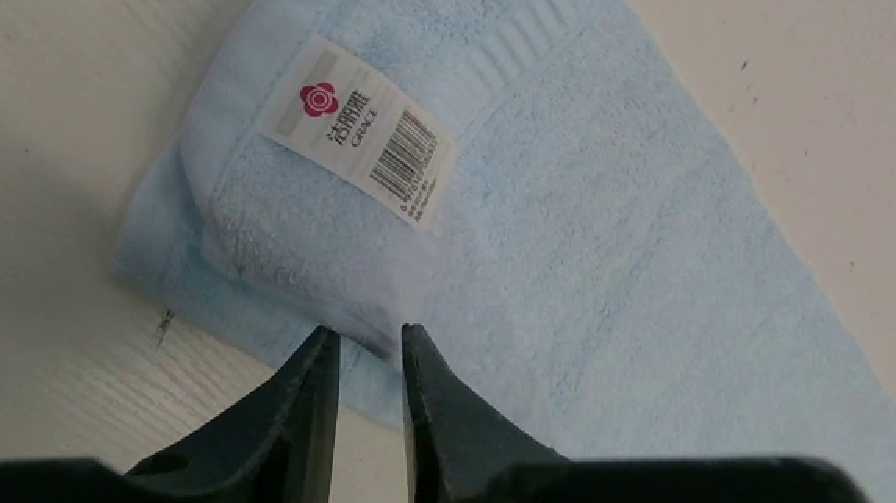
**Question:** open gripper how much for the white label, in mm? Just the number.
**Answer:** 31

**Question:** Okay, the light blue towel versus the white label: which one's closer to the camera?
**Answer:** white label

